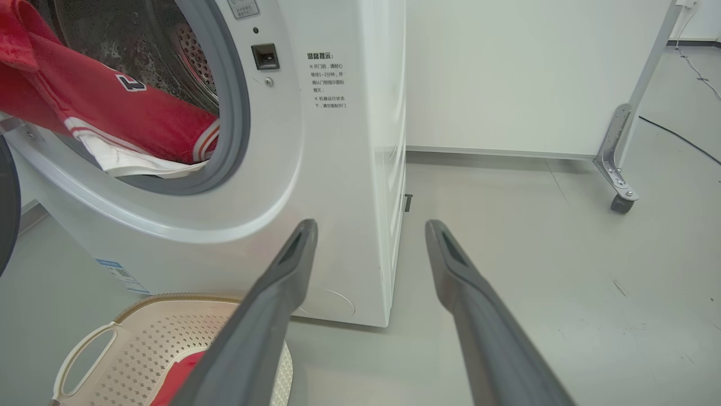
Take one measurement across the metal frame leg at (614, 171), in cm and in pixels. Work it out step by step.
Real size ≈ 23.9 cm
Edges: (611, 120), (618, 211)
Size in the image = √((618 - 611)² + (211 - 120)²) = 91 px
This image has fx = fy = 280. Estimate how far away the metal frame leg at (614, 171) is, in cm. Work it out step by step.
Depth = focal length · real size / size in the image = 280 · 23.9 / 91 = 73.5 cm
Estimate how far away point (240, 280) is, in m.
0.463
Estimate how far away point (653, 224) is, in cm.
66.5
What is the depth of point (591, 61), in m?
0.635
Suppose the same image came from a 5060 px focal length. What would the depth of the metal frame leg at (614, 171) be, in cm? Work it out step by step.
Depth = focal length · real size / size in the image = 5060 · 23.9 / 91 = 1328.9 cm
